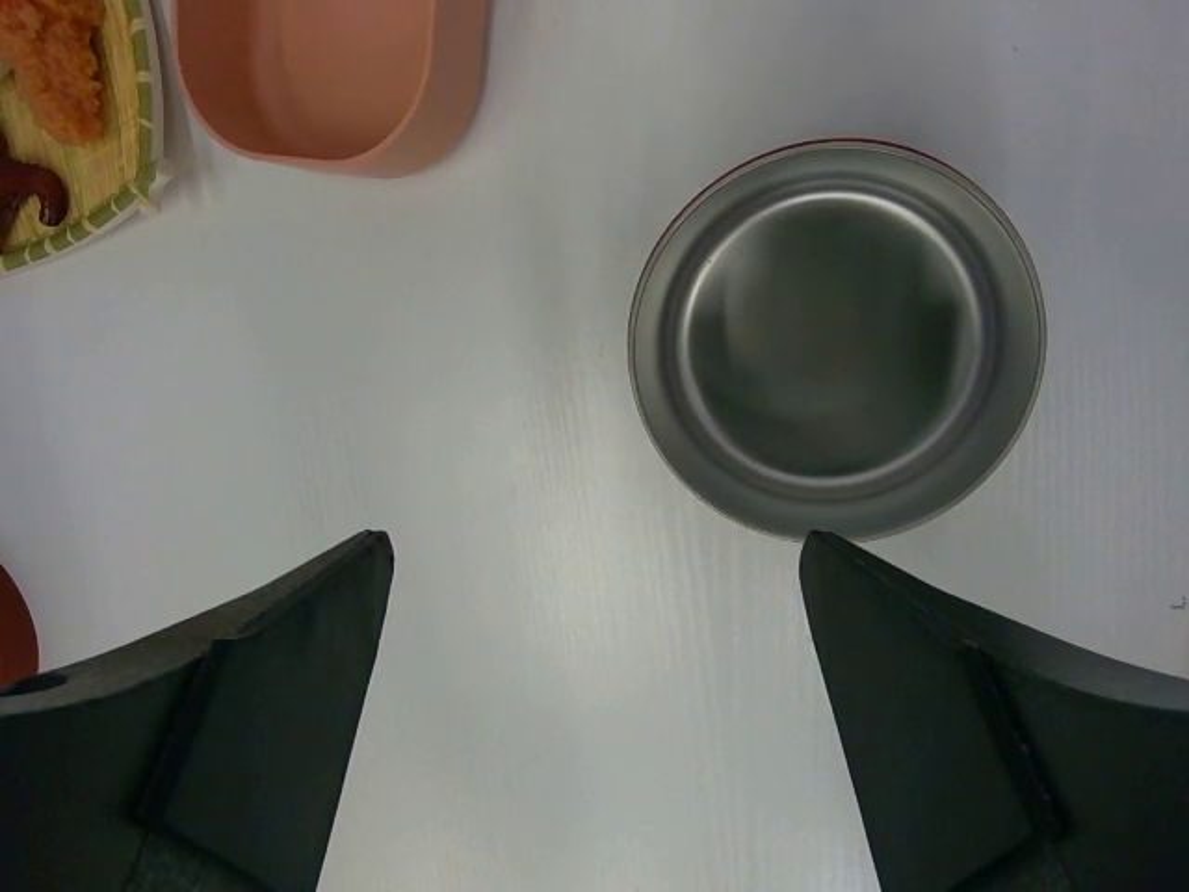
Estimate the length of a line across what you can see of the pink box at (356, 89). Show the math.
True size ≈ 10.4 cm
Edge pixels: (186, 89), (482, 89)
Size in pixels = 482 − 186 = 296 px
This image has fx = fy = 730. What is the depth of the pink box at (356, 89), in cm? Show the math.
Distance = focal length × true size ÷ size in pixels = 730 × 10.4 ÷ 296 = 25.6 cm
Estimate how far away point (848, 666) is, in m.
0.123
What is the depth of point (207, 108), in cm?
25.5
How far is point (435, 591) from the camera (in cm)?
31.4
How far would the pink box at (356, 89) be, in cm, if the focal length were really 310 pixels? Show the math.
Distance = focal length × true size ÷ size in pixels = 310 × 10.4 ÷ 296 = 10.9 cm
